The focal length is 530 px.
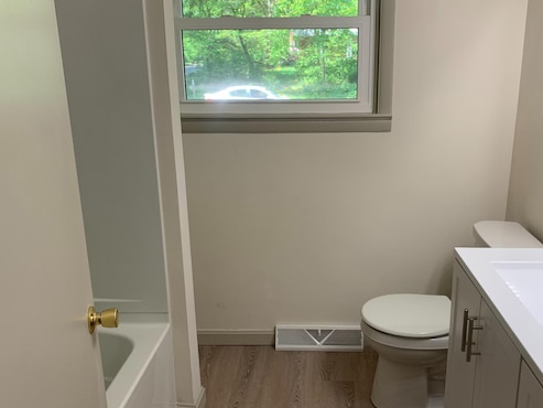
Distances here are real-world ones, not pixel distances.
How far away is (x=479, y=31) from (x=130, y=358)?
2005 mm

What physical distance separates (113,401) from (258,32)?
69.3 inches

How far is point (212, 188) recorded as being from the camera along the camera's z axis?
2695 mm

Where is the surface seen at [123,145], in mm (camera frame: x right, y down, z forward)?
(-530, -211, 1969)

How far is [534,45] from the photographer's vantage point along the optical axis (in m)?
2.25

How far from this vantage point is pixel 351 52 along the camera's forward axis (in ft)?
8.53

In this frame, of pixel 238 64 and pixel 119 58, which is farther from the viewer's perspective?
pixel 238 64

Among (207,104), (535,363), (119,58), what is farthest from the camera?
(207,104)

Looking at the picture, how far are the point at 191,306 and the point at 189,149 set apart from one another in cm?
81

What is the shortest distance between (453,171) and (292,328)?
116 cm

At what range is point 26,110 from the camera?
876 mm

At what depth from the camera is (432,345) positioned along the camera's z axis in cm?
210

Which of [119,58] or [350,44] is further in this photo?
[350,44]

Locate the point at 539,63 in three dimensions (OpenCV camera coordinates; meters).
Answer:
(1.12, -0.59, 2.21)

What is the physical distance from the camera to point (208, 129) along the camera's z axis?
261cm

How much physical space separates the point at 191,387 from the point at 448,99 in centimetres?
173

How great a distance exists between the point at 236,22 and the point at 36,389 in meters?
2.07

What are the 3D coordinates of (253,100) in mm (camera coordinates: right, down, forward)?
(-85, -504, 2650)

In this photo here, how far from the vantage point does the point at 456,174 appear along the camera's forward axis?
101 inches

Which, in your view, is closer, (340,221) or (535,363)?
(535,363)

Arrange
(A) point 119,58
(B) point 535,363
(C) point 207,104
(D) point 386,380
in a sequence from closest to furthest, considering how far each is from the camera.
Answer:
(B) point 535,363, (A) point 119,58, (D) point 386,380, (C) point 207,104

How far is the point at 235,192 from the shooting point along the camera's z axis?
2.69 m

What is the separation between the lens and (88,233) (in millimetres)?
2068
